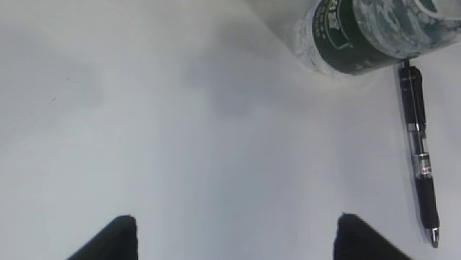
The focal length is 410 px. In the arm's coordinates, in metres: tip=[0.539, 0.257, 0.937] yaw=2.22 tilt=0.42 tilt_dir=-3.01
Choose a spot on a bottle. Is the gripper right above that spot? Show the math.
Bottle: pixel (379, 17)
Going straight down, the gripper lands at: (181, 182)
Offset right in the picture ≈ 0.082 m
Offset up in the picture ≈ 0.088 m
Picture right, in the arm's axes = (cos(yaw), sin(yaw)) = (cos(2.22), sin(2.22)) = (-0.605, 0.797)
Picture up, in the arm's axes = (-sin(yaw), cos(yaw)) = (-0.797, -0.605)
Move = offset right × picture right + offset up × picture up = 0.082 × (-0.605, 0.797) + 0.088 × (-0.797, -0.605) = (-0.120, 0.012) m
Target = tip + move = (0.539, 0.257) + (-0.120, 0.012) = (0.419, 0.269) m
Distance to move = √((-0.120)² + 0.012²) = 0.121 m
Lined up (within 0.02 m)? 0.121 ≥ 0.02, so no
